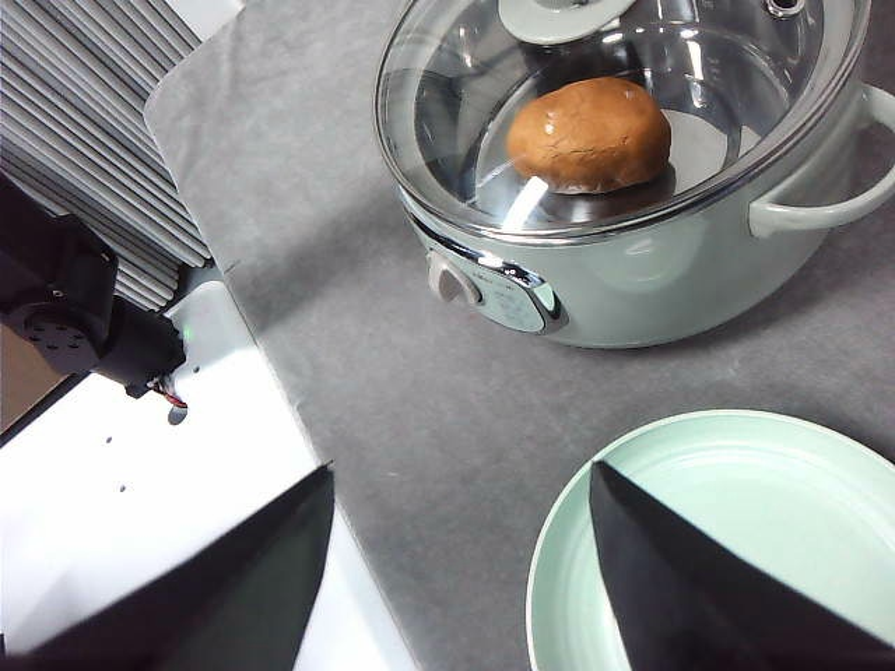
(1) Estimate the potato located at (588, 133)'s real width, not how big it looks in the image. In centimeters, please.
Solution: 6.0 cm
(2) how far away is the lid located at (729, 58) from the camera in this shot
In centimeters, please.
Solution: 36.9 cm
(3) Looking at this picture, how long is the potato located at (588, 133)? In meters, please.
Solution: 0.091 m
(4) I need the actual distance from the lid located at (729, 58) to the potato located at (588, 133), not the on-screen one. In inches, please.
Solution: 4.2 in
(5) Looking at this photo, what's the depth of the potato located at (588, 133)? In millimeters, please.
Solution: 342 mm
